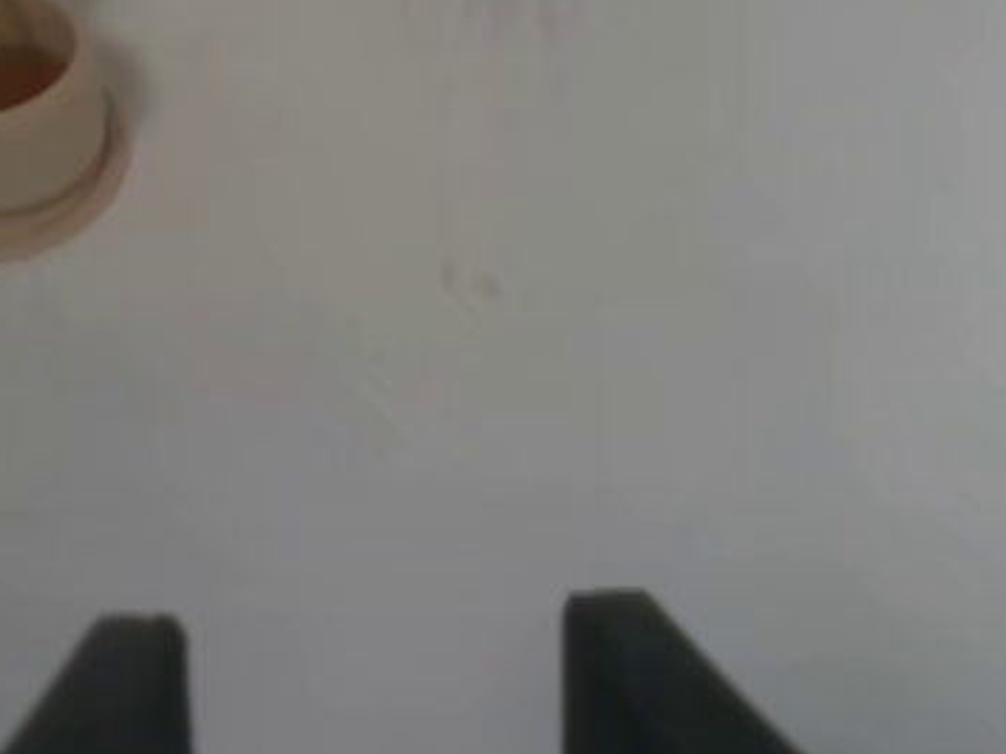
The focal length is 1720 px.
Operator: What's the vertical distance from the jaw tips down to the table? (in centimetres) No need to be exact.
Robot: I'd estimate 25 cm.
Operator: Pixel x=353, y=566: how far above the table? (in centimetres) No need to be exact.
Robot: It's 0 cm up.
